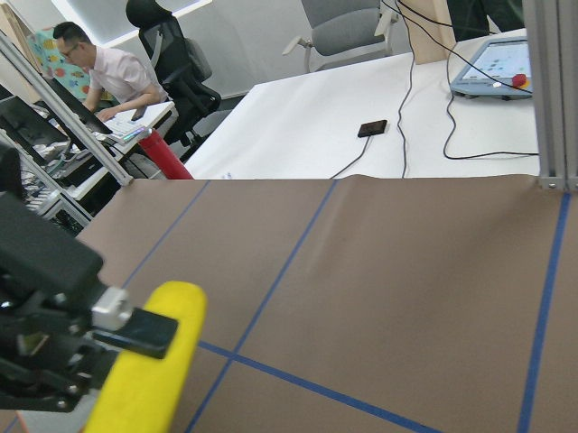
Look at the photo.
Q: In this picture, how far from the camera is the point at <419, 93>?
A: About 44.6in
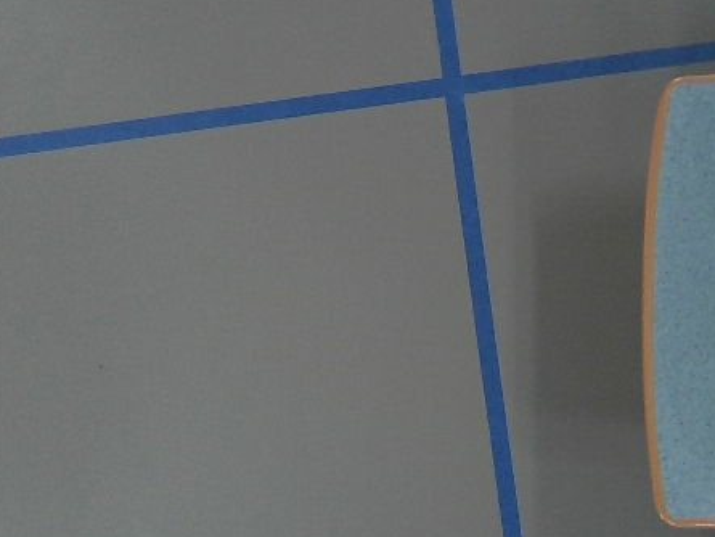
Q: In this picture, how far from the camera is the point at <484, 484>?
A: About 16.0in
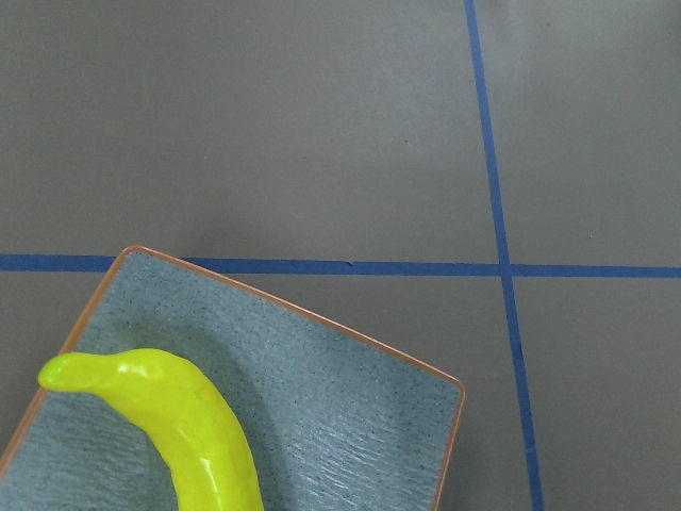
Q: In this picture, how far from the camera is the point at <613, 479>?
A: About 15.4in
